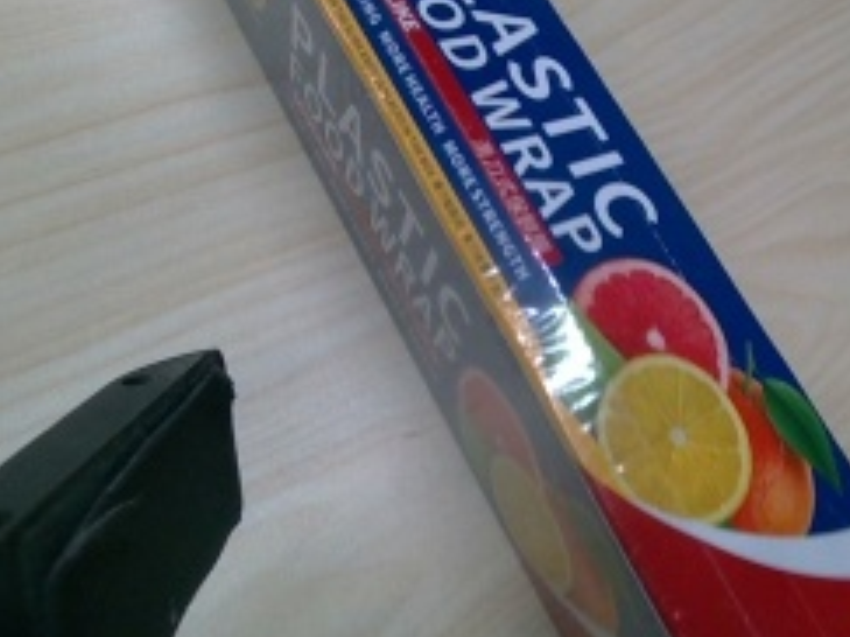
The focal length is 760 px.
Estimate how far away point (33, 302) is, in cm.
16.9
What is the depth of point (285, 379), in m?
0.177
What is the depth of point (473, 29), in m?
0.160
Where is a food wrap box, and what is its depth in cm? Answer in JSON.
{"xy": [760, 635], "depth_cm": 12.6}
